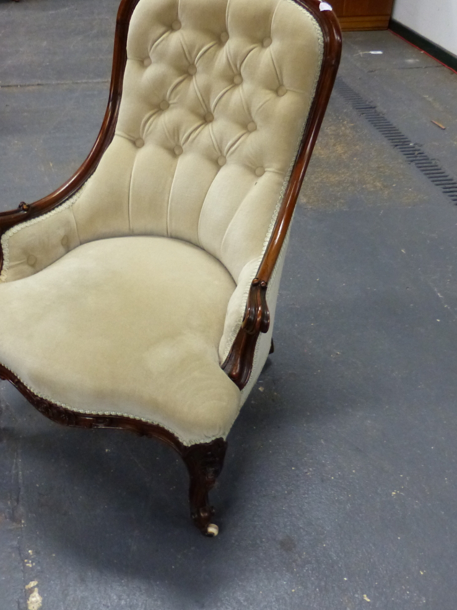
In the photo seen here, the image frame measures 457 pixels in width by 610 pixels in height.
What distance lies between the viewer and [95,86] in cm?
341

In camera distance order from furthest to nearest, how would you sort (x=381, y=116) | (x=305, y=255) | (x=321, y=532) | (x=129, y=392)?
(x=381, y=116)
(x=305, y=255)
(x=321, y=532)
(x=129, y=392)

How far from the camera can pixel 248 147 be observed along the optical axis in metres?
1.45

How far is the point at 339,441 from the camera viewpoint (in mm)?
1618

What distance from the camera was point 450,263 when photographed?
87.4 inches

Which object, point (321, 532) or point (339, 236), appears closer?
point (321, 532)

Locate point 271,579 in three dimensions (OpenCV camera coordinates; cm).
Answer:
(9, 55, 134)

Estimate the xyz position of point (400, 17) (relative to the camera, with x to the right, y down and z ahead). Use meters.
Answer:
(1.15, -1.92, 4.24)

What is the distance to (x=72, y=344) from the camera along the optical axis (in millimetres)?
1244

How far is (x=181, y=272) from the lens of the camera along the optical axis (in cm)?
146

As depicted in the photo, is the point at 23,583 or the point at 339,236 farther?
the point at 339,236

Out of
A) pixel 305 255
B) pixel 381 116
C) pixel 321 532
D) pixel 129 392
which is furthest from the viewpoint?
pixel 381 116

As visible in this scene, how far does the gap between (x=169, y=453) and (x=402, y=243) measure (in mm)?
1222

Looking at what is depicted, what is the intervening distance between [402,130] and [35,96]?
6.15ft

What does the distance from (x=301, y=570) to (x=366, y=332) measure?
78cm

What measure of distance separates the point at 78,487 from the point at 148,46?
1.04 m

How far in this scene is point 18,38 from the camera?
13.0 ft

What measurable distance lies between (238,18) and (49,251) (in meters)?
0.69

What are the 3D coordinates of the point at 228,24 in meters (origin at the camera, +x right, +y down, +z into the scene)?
(0.00, -0.62, 1.39)

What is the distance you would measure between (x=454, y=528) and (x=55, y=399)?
0.90m

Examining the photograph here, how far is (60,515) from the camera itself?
1.42 metres

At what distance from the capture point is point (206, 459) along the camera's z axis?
4.05ft
